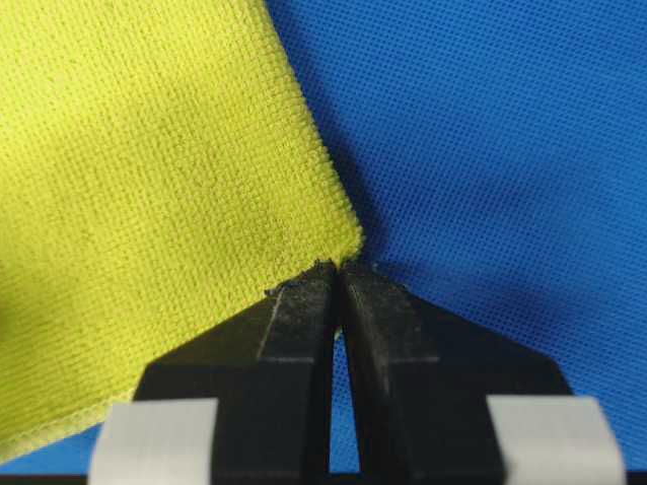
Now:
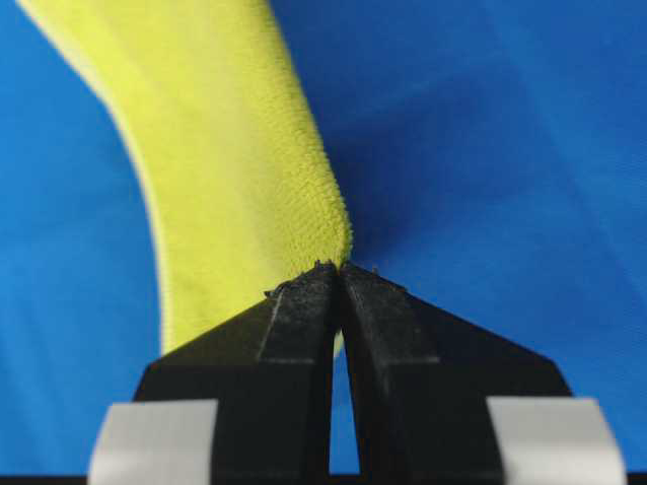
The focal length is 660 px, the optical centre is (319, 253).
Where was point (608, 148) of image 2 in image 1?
out of view
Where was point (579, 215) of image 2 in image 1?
out of view
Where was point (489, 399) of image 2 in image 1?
on the gripper
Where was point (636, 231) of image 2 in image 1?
out of view
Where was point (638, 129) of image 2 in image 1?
out of view
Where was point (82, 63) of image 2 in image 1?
out of view
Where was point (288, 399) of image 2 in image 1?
on the gripper
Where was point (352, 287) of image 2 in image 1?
on the gripper
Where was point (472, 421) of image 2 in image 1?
on the gripper
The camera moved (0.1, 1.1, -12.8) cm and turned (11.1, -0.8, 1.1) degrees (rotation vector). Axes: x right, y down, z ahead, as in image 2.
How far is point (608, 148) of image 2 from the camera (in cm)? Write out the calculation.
Same point in image 1: out of view, so can't triangulate
Estimated depth ≈ 30.2 cm
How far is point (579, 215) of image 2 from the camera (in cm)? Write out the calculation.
Same point in image 1: out of view, so can't triangulate
Estimated depth ≈ 29.8 cm
